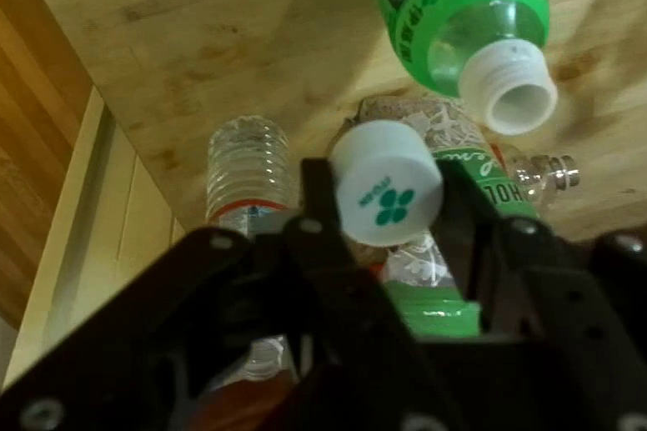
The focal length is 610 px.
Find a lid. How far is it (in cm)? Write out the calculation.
Location: (386, 185)
Edge pixels: (376, 120), (398, 244)
Size in pixels = sqrt((398 - 376)**2 + (244 - 120)**2) = 126 px
Actual size ~ 3.4 cm
Distance from the camera = focal length * actual size / size in pixels = 610 * 3.4 / 126 = 16.5 cm
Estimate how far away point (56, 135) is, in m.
1.557
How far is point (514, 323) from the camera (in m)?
0.106
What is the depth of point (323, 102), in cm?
46.3
